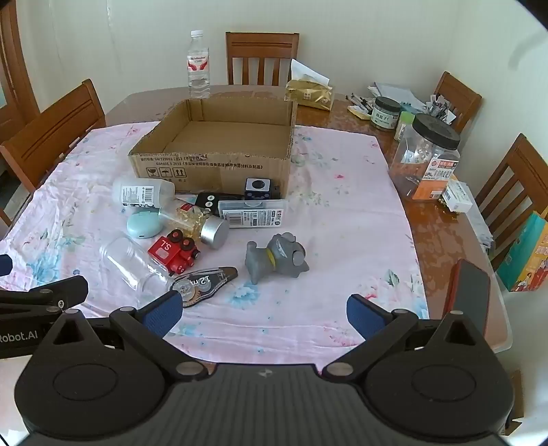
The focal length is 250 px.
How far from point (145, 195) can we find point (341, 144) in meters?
0.405

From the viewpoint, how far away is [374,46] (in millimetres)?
1035

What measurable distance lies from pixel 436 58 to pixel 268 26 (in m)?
1.014

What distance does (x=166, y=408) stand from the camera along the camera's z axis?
0.130 ft

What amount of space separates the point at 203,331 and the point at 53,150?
2.266ft

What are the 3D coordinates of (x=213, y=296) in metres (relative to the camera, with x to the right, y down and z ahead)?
(-0.060, 0.071, 0.289)

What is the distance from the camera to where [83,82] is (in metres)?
0.546

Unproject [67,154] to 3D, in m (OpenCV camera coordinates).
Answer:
(-0.514, -0.210, 0.491)

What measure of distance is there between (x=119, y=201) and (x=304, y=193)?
0.937 ft

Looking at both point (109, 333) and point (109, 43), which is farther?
point (109, 43)

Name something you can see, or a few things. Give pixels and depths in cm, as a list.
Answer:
- grey figurine [277,257]: 28.6 cm

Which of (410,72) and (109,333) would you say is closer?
(109,333)

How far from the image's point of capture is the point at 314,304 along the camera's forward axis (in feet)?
0.938

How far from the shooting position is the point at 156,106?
0.644 metres

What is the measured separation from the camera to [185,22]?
97.9 cm

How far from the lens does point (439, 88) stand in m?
1.061

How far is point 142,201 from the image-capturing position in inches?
12.76

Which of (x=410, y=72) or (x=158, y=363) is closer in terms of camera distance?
(x=158, y=363)
